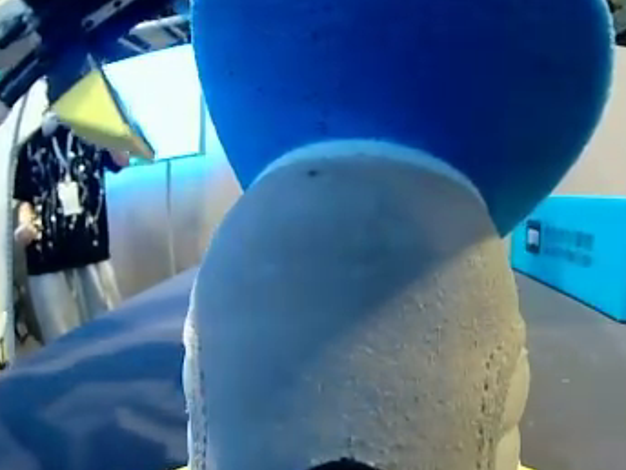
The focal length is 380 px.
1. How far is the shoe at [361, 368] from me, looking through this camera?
Seen from the camera, the shoe at [361, 368] lies at a depth of 5.6 cm.
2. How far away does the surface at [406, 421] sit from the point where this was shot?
The camera's distance to the surface at [406, 421] comes out to 5.4 cm.
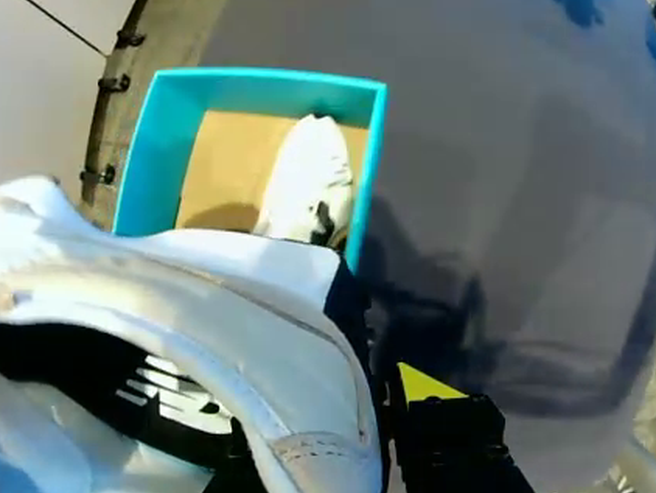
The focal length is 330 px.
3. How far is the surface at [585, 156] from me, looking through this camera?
Seen from the camera, the surface at [585, 156] lies at a depth of 40.7 cm.
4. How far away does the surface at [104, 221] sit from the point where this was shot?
The camera's distance to the surface at [104, 221] comes out to 141.7 cm.
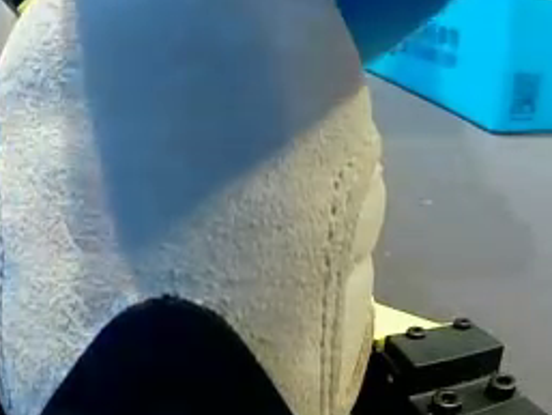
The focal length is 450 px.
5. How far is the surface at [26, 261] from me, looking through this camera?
Seen from the camera, the surface at [26, 261] lies at a depth of 6.0 cm.
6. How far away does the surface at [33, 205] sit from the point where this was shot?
The camera's distance to the surface at [33, 205] comes out to 5.9 cm.
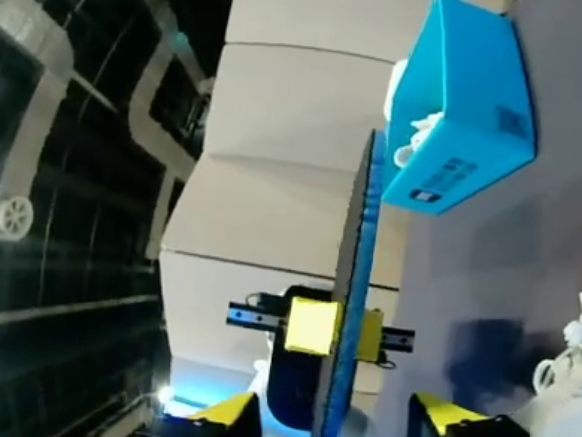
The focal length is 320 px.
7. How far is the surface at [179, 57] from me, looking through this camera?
Seen from the camera, the surface at [179, 57] lies at a depth of 553.0 cm.
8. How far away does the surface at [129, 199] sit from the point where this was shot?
The camera's distance to the surface at [129, 199] comes out to 519.6 cm.
